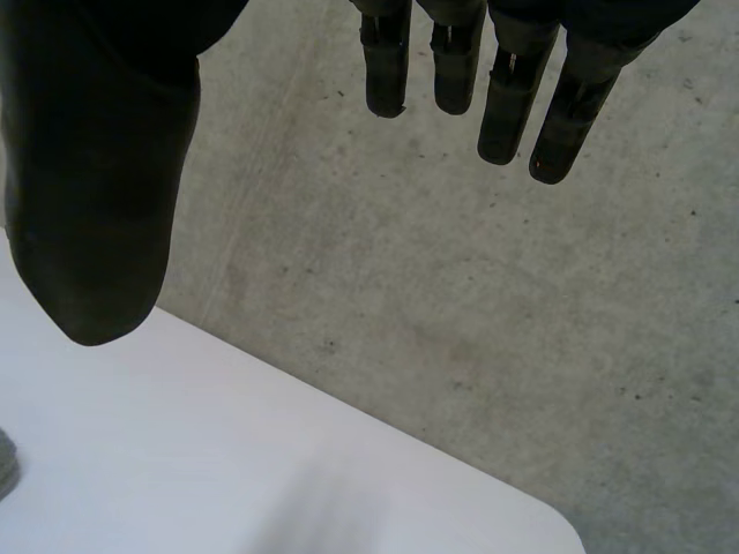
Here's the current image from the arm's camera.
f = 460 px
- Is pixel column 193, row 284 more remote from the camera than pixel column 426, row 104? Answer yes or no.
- Yes.
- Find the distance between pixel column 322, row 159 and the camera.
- ~67.0 cm.
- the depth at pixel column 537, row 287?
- ~63.4 cm.
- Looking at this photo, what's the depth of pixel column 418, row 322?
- ~68.1 cm.
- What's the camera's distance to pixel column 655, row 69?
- ~56.3 cm.
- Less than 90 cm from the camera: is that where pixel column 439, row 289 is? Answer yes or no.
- Yes.
